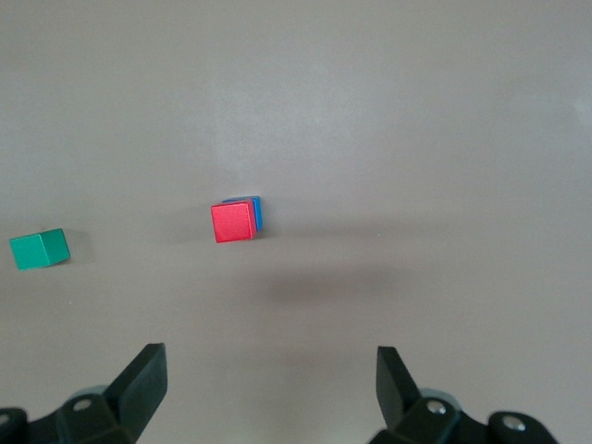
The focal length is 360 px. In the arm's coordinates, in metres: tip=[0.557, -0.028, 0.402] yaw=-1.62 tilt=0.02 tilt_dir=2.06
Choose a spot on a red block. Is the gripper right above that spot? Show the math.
Red block: at (233, 217)
Going straight down, the gripper lands at: (294, 228)
Gap right in the image ~ -0.076 m
Gap up in the image ~ 0.029 m
Image right, in the arm's axes = (cos(yaw), sin(yaw)) = (cos(-1.62), sin(-1.62)) = (-0.049, -0.999)
Image up, in the arm's axes = (-sin(yaw), cos(yaw)) = (0.999, -0.049)
Move = gap right * image right + gap up * image up = -0.076 * (-0.049, -0.999) + 0.029 * (0.999, -0.049) = (0.033, 0.075) m
Target = tip + move = (0.557, -0.028) + (0.033, 0.075) = (0.590, 0.047) m
Length of the move = sqrt(0.033**2 + 0.075**2) = 0.082 m
Lined up (within 0.02 m)? 0.082 >= 0.02, so no
